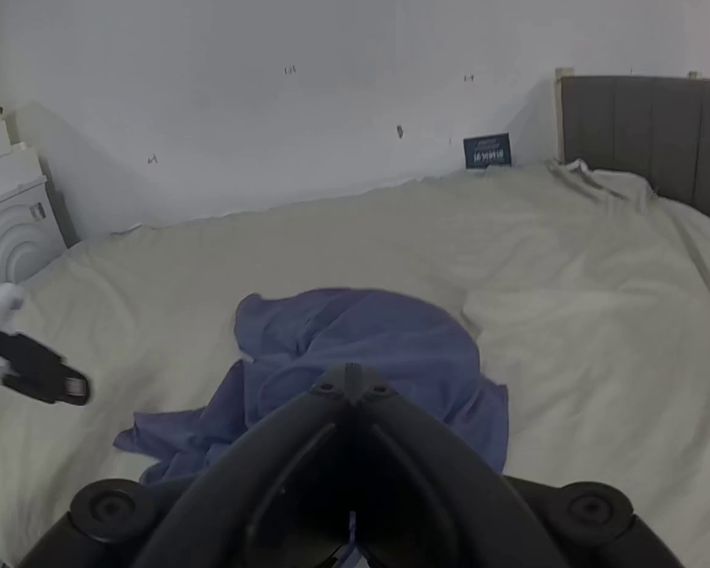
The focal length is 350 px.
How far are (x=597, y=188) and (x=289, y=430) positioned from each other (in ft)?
2.914

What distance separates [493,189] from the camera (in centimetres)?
87.9

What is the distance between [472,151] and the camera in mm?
1125

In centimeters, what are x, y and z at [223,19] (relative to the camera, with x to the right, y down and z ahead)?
(-47.4, -90.0, 90.7)

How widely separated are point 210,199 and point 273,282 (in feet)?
2.549

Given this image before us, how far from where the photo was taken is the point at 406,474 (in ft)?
0.229

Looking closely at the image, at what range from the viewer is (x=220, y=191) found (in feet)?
4.023

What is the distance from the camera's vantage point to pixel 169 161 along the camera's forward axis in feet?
3.851

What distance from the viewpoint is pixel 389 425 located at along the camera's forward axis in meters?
0.082

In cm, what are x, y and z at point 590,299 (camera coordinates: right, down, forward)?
(33.7, 3.6, 42.9)

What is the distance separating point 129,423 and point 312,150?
40.07 inches

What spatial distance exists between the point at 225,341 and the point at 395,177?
2.896 ft

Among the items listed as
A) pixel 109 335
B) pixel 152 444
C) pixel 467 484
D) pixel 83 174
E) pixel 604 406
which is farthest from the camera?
pixel 83 174

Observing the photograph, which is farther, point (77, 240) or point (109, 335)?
point (77, 240)

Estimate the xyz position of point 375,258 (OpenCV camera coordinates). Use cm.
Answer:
(3.9, -4.9, 67.4)

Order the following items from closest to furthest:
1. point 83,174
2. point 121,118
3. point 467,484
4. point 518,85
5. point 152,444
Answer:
1. point 467,484
2. point 152,444
3. point 518,85
4. point 121,118
5. point 83,174

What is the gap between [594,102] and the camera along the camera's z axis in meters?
0.737

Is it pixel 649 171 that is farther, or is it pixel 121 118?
pixel 121 118

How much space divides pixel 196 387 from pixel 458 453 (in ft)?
1.512

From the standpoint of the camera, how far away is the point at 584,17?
0.831m

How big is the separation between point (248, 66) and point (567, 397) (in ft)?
4.123

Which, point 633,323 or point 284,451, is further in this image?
point 633,323

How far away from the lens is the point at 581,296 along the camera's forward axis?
44.1cm
